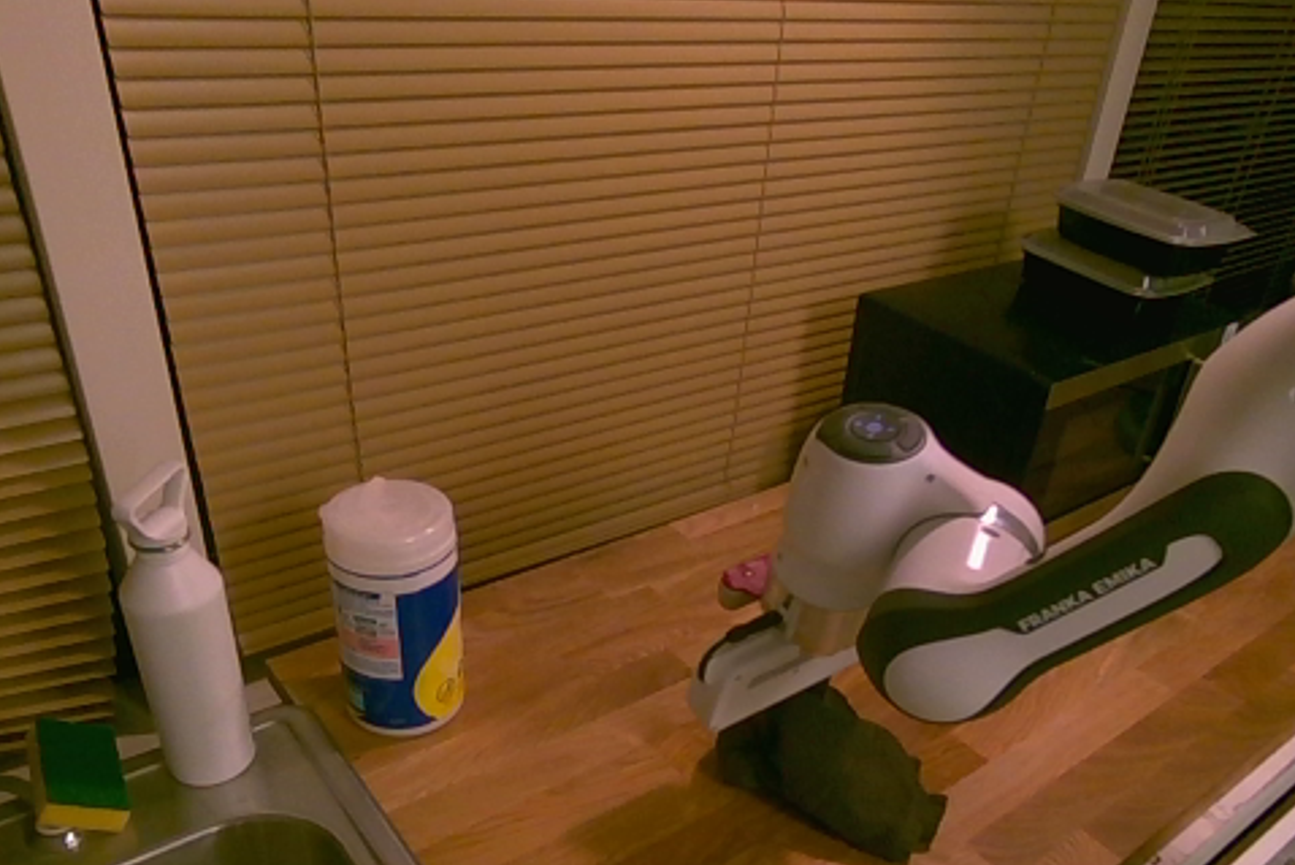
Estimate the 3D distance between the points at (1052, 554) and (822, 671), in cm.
28.6
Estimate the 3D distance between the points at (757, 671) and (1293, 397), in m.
0.392
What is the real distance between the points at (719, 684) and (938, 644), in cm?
20.2
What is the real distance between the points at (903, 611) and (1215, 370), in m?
0.213
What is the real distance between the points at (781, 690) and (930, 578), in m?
0.213
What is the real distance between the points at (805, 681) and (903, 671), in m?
0.210
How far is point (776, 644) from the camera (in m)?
0.792
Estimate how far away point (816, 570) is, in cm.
73.9
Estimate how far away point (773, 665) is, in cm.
80.2
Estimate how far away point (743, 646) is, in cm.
78.5
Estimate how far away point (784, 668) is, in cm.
82.1
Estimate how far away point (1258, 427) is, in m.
0.544
